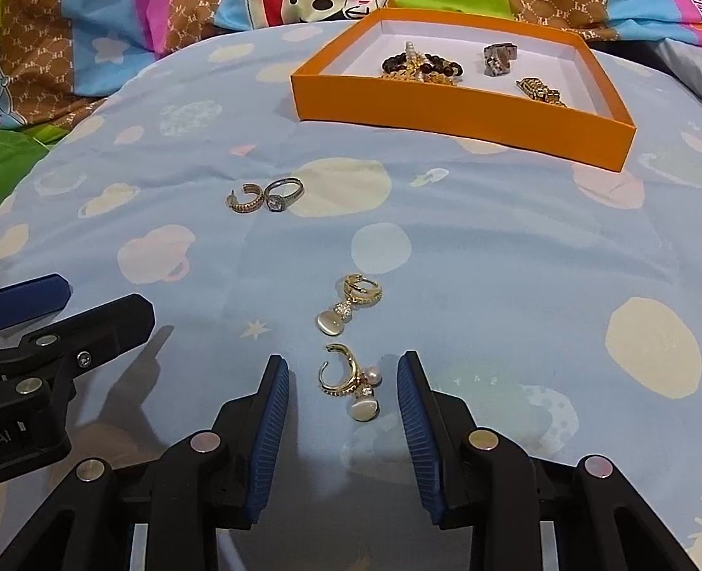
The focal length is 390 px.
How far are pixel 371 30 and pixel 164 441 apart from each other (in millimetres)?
373

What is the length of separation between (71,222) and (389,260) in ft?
0.657

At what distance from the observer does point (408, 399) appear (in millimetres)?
105

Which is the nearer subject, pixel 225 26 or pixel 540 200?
pixel 540 200

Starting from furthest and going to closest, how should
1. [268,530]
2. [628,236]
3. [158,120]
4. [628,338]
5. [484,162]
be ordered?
[158,120] → [484,162] → [628,236] → [628,338] → [268,530]

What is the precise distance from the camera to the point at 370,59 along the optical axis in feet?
0.980

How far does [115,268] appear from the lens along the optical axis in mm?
172

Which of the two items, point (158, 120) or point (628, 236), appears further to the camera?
point (158, 120)

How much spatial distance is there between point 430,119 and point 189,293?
0.523 feet

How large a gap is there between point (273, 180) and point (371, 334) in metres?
0.106

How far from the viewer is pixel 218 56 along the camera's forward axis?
355mm

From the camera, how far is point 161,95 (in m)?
0.306

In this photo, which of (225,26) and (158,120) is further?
(225,26)

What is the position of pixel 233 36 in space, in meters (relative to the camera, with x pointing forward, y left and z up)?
(0.404, 0.147, 0.311)

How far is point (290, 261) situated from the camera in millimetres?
163

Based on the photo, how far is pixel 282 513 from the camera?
0.102m

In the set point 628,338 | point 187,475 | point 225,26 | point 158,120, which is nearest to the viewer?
point 187,475

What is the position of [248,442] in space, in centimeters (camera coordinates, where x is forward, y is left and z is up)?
(8.0, 2.3, -3.5)

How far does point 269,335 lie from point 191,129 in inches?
7.44

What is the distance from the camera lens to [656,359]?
115 millimetres

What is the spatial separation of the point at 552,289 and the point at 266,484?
12.3cm

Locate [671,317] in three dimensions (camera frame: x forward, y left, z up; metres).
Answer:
(0.124, -0.135, -0.015)

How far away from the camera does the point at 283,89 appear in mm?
273
